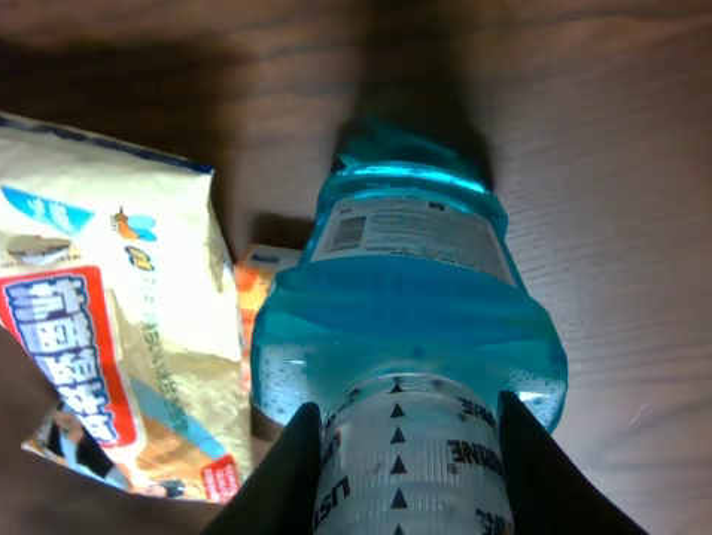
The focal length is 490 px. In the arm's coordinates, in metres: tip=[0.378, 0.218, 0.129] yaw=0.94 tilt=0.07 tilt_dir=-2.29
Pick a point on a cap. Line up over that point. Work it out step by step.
Cap: pixel (410, 444)
Going straight down, the gripper lands at: (422, 214)
Offset right in the image ~ 0.004 m
Offset up in the image ~ 0.014 m (measured in the arm's xy plane; from this camera angle, the point appears below the landing spot)
Image right, in the arm's axes = (cos(yaw), sin(yaw)) = (cos(0.94), sin(0.94)) = (0.590, 0.808)
Image up, in the arm's axes = (-sin(yaw), cos(yaw)) = (-0.808, 0.590)
Move = offset right * image right + offset up * image up = 0.004 * (0.590, 0.808) + 0.014 * (-0.808, 0.590) = (-0.009, 0.011) m
Goal = tip + move = (0.378, 0.218) + (-0.009, 0.011) = (0.369, 0.229) m
Length of the move = sqrt((-0.009)**2 + 0.011**2) = 0.014 m
Already lined up (within 0.02 m)? 0.014 < 0.02, so yes
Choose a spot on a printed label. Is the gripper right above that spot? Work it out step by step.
Printed label: pixel (402, 230)
Going straight down, the gripper lands at: (422, 214)
Offset right in the image ~ -0.003 m
Offset up in the image ~ 0.023 m (measured in the arm's xy plane; from this camera angle, the point appears below the landing spot)
Image right, in the arm's axes = (cos(yaw), sin(yaw)) = (cos(0.94), sin(0.94)) = (0.590, 0.808)
Image up, in the arm's axes = (-sin(yaw), cos(yaw)) = (-0.808, 0.590)
Move = offset right * image right + offset up * image up = -0.003 * (0.590, 0.808) + 0.023 * (-0.808, 0.590) = (-0.020, 0.011) m
Goal = tip + move = (0.378, 0.218) + (-0.020, 0.011) = (0.358, 0.229) m
Length of the move = sqrt((-0.020)**2 + 0.011**2) = 0.023 m
Lined up (within 0.02 m)? 0.023 >= 0.02, so no
